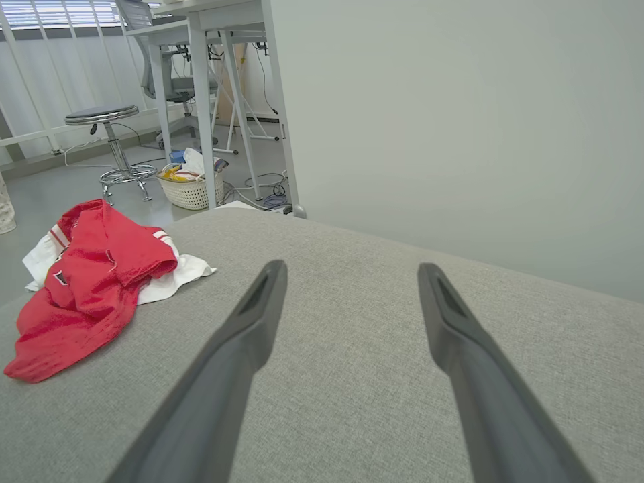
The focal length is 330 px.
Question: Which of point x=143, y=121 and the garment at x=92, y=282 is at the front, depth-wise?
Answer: the garment at x=92, y=282

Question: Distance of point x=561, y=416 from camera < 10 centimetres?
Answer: no

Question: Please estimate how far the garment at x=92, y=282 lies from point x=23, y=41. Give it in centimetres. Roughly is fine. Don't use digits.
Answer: two hundred ninety-seven centimetres

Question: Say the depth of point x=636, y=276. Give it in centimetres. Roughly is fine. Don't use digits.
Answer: forty-seven centimetres

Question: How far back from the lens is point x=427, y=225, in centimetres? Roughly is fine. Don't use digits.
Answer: sixty-seven centimetres

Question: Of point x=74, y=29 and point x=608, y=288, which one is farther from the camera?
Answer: point x=74, y=29

